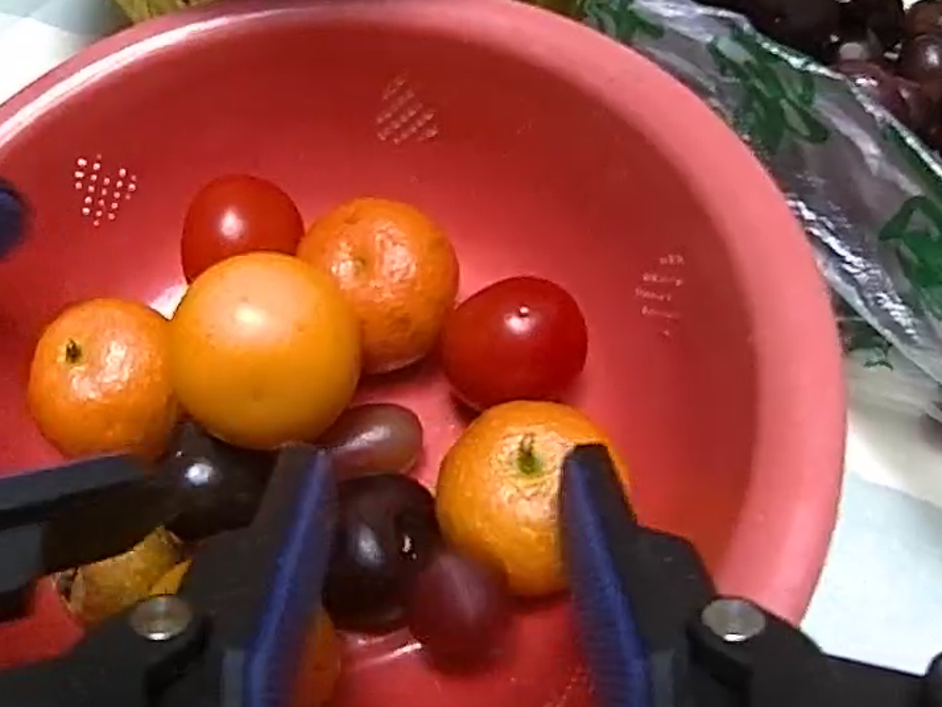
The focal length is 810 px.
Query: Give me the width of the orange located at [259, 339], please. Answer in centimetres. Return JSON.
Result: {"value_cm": 3.5}
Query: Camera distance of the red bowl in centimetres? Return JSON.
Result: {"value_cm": 17.9}
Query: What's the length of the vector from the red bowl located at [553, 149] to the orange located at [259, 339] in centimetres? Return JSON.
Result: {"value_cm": 8.0}
